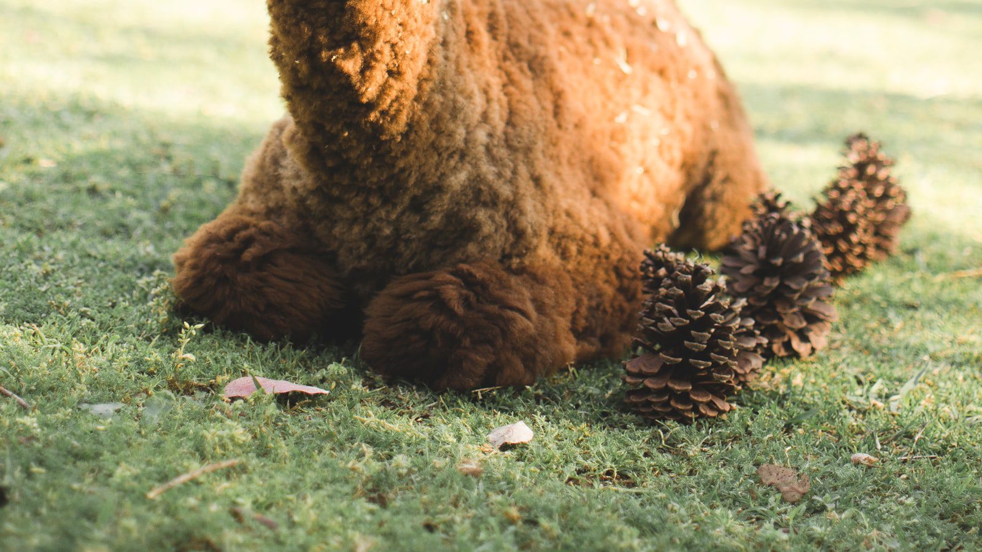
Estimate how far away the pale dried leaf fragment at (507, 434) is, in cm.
206.1
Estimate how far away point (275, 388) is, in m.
2.07
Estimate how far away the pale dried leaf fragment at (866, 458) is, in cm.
212.1
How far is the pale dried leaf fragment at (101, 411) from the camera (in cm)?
186.2
